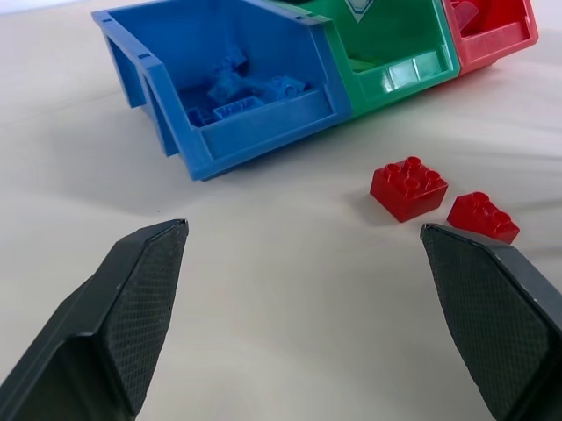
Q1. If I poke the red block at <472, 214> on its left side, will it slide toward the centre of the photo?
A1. no

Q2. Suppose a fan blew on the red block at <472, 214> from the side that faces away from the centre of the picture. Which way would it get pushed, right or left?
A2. left

